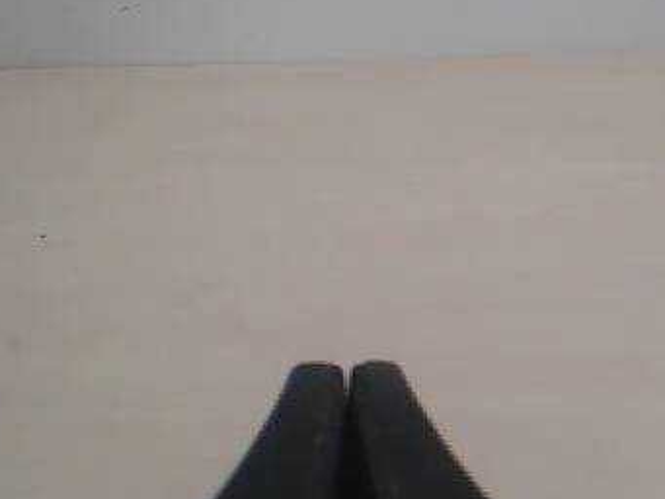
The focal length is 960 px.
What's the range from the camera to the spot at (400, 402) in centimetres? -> The depth is 10.6 centimeters.
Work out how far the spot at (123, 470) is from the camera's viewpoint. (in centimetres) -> It's 36.8 centimeters away.
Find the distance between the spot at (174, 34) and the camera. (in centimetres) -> I'd estimate 65.6 centimeters.
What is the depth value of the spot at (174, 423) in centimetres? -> That's 38.7 centimeters.
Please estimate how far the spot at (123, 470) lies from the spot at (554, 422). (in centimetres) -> Around 16.6 centimeters, point to point.
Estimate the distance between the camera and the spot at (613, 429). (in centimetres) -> Roughly 38.2 centimeters from the viewpoint.
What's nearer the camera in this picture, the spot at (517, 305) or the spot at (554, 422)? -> The spot at (554, 422) is nearer the lens.
